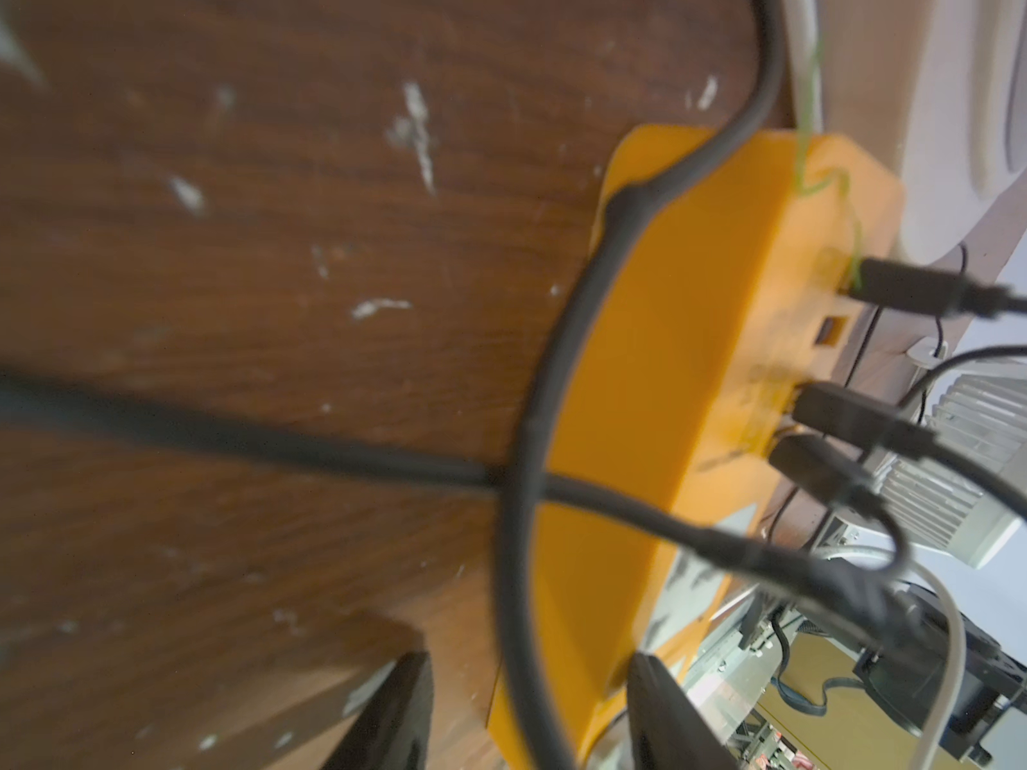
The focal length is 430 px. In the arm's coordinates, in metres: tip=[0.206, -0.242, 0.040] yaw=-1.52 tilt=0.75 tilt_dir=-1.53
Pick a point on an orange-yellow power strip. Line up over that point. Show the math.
Orange-yellow power strip: pixel (714, 373)
Spot straight below the gripper: (479, 608)
Error right in the image ≈ 0.029 m
Error up in the image ≈ 0.060 m
Image right, in the arm's axes = (cos(yaw), sin(yaw)) = (cos(-1.52), sin(-1.52)) = (0.051, -0.999)
Image up, in the arm's axes = (-sin(yaw), cos(yaw)) = (0.999, 0.051)
Move = error right · image right + error up · image up = 0.029 · (0.051, -0.999) + 0.060 · (0.999, 0.051) = (0.061, -0.026) m
Target = tip + move = (0.206, -0.242) + (0.061, -0.026) = (0.267, -0.268) m
Distance to move = √(0.061² + (-0.026)²) = 0.066 m
Lined up to begin with (within 0.02 m)? 0.066 ≥ 0.02, so no
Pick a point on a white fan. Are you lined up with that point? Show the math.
White fan: pixel (1018, 415)
Spot straight below the gripper: (479, 608)
Error right in the image ≈ 0.332 m
Error up in the image ≈ -0.032 m, after correcting for the viewing angle (in raw pixels, the point is above the landing spot)
Image right, in the arm's axes = (cos(yaw), sin(yaw)) = (cos(-1.52), sin(-1.52)) = (0.051, -0.999)
Image up, in the arm's axes = (-sin(yaw), cos(yaw)) = (0.999, 0.051)
Move = error right · image right + error up · image up = 0.332 · (0.051, -0.999) + (-0.032) · (0.999, 0.051) = (-0.015, -0.333) m
Target = tip + move = (0.206, -0.242) + (-0.015, -0.333) = (0.191, -0.575) m
Distance to move = √((-0.015)² + (-0.333)²) = 0.333 m
Lined up (within 0.02 m)? 0.333 ≥ 0.02, so no
